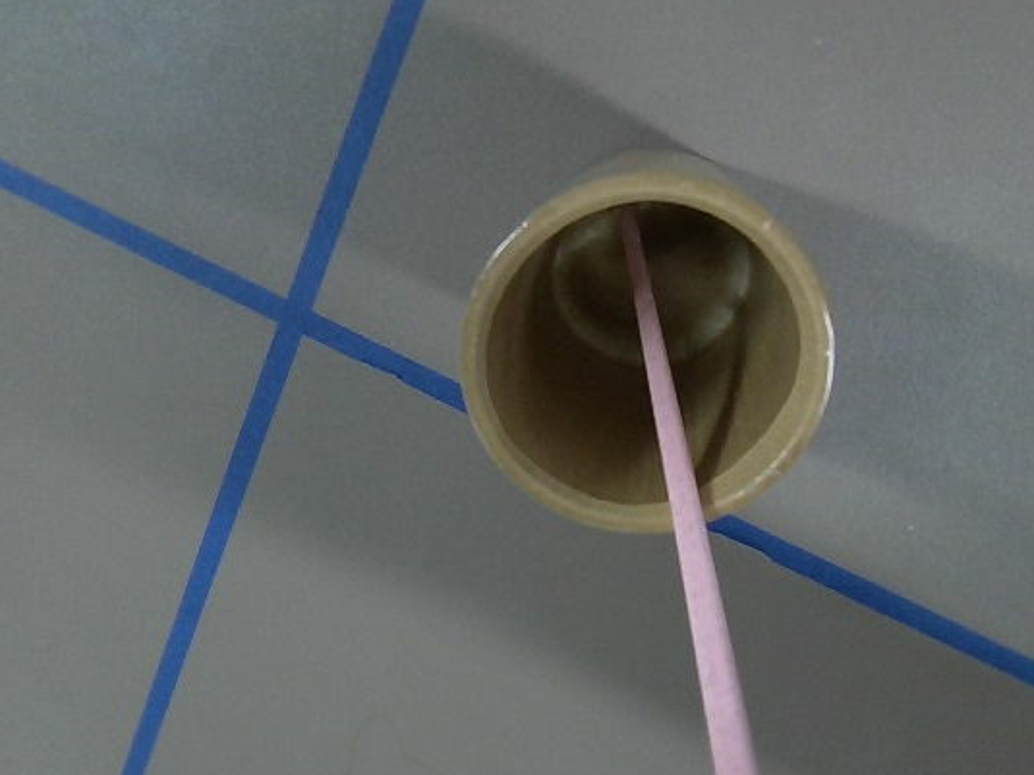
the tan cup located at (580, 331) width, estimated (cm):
8.1
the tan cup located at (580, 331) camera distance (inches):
12.4
